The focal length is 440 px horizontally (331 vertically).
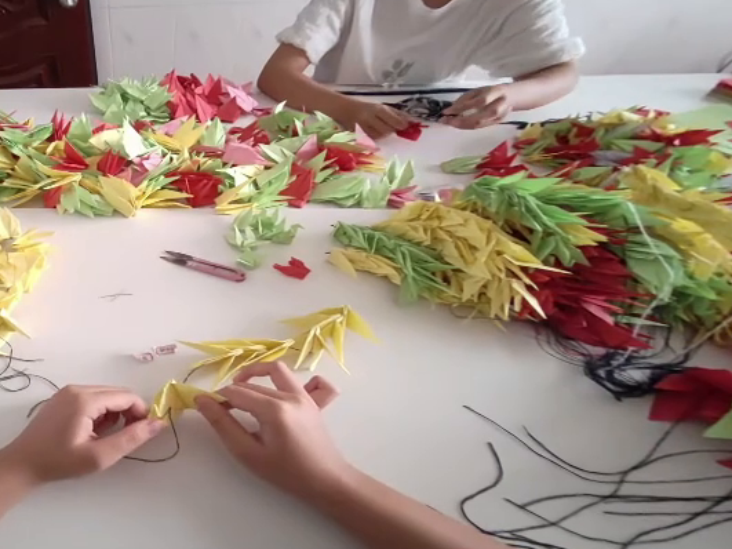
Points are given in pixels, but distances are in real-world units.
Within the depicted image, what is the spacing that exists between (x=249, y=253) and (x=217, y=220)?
95 mm

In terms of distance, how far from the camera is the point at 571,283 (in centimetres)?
57.7

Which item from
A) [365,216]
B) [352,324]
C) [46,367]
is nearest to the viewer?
[46,367]

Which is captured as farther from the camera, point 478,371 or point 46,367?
point 478,371

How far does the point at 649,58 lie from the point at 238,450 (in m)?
2.529

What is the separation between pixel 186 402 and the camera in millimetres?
350

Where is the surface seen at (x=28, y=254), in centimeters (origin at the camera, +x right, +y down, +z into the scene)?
(-35.8, -2.5, 40.4)

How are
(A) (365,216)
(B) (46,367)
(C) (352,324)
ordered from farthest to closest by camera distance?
(A) (365,216) > (C) (352,324) > (B) (46,367)

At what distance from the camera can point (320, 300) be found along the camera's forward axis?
52.0 centimetres

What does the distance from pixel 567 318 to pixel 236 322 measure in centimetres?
30.7

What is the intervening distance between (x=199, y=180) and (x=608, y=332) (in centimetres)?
46.3

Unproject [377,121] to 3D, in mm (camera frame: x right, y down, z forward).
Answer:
(22, -344, 832)

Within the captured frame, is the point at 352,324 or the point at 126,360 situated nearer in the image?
the point at 126,360

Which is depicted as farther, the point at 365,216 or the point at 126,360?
the point at 365,216

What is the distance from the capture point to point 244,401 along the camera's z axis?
0.330 metres

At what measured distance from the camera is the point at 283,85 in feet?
2.971

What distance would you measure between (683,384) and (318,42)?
89.0 centimetres

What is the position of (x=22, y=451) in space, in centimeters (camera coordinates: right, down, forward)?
(-21.7, 17.0, 24.6)

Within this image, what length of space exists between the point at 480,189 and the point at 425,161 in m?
0.300

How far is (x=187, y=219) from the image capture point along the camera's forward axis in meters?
0.559

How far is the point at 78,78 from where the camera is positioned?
1.432 m

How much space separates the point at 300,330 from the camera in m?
0.454

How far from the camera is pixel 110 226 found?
0.502 meters
